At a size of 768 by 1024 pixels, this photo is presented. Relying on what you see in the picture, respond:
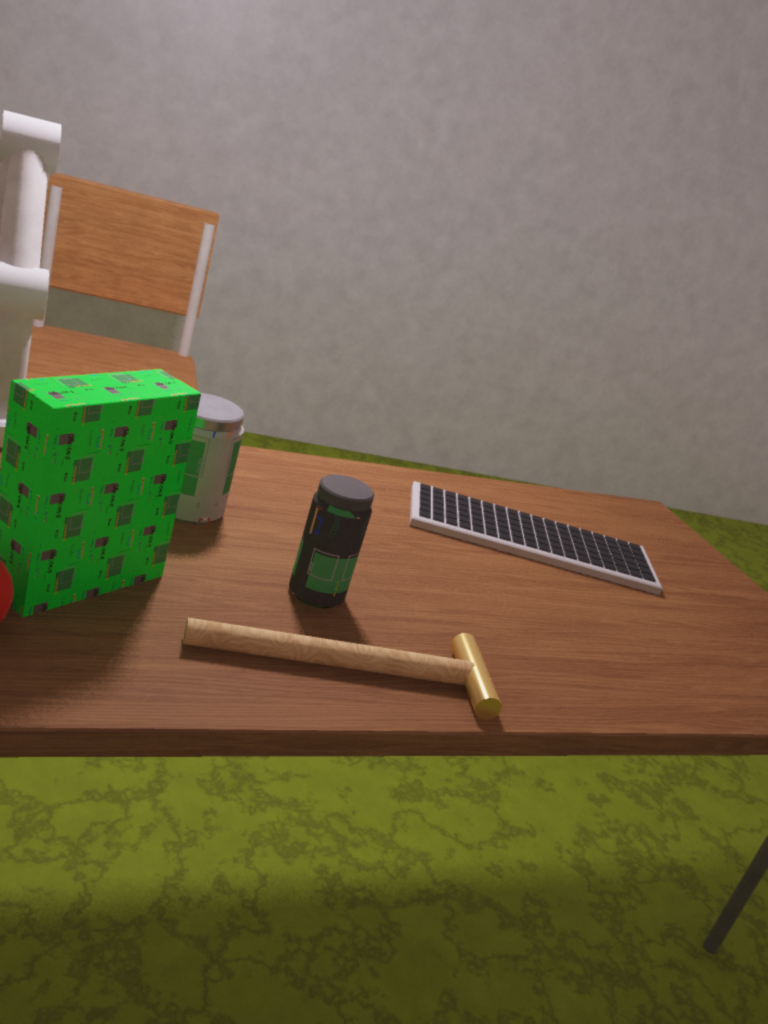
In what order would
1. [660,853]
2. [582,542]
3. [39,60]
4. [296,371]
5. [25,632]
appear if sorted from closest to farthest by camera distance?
[25,632], [582,542], [660,853], [39,60], [296,371]

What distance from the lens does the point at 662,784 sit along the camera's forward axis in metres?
2.228

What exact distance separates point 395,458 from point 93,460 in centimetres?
284.3

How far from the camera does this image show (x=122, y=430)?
0.843 metres

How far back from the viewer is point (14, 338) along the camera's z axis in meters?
1.092

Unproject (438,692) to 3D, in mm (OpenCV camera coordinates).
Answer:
(54, 179, 936)

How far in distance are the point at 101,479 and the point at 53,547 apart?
74 millimetres

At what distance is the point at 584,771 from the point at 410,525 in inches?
46.00

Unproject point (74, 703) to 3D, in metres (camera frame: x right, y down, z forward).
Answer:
(-0.254, 0.157, 0.774)

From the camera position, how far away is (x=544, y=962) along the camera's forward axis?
65.11 inches

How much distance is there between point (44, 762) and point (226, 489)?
914mm

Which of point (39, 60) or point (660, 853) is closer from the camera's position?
point (660, 853)

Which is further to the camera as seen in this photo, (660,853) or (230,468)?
(660,853)

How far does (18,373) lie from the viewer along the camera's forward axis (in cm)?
111.7

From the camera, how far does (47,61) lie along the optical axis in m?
2.787

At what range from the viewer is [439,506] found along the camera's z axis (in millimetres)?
1315

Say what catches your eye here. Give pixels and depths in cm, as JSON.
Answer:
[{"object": "box", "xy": [91, 482], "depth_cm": 84.3}, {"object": "keyboard", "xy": [532, 537], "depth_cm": 131.0}]

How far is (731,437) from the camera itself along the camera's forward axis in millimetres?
3955
